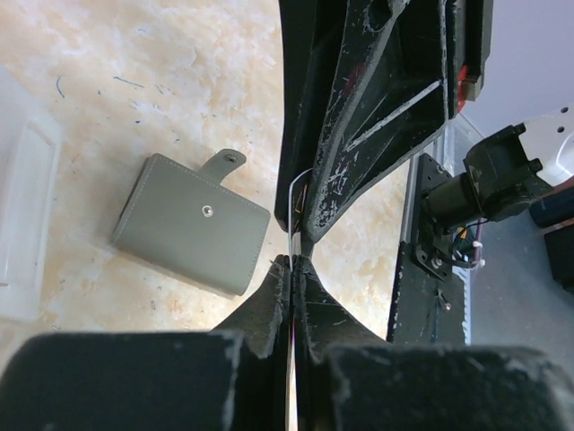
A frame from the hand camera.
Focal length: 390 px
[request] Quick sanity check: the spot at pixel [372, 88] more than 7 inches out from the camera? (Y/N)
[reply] N
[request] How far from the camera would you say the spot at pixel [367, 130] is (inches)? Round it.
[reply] 6 inches
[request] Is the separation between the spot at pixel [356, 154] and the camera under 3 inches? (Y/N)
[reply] N
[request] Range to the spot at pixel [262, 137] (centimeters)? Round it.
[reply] 40 centimeters
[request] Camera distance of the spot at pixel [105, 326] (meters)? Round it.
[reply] 0.24 meters
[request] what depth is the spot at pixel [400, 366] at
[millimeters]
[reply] 32 millimeters
